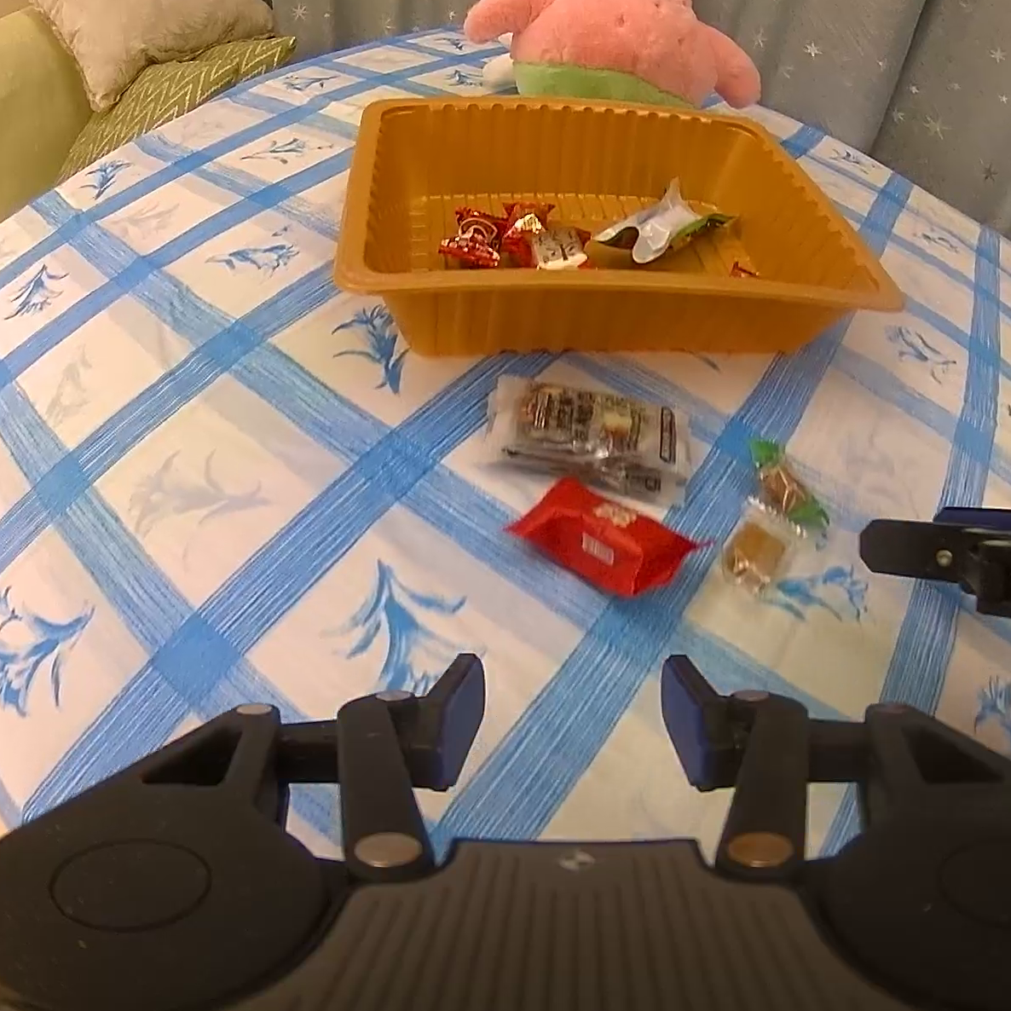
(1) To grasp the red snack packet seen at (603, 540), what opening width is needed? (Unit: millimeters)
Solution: Probably around 30 mm.
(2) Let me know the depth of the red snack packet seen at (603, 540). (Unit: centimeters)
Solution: Depth: 22.2 cm.
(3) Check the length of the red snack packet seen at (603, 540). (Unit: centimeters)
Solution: It comes to about 5.9 cm.
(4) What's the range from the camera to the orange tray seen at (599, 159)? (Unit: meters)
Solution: Around 0.385 m.
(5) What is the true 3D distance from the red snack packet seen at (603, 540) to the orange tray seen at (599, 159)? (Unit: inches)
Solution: Close to 11.8 in.
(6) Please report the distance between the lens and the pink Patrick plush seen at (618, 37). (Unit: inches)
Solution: That's 14.7 in.
